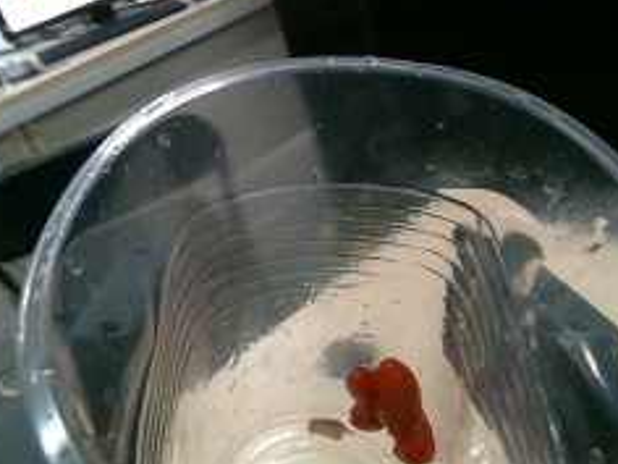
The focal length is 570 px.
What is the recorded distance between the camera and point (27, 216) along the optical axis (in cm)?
83.1

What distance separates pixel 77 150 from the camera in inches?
31.01

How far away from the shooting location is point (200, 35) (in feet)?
4.916

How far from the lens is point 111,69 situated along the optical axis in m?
1.384

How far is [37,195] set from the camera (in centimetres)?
81.0

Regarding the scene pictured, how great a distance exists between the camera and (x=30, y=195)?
2.635 feet

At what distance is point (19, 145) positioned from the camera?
1.310 metres
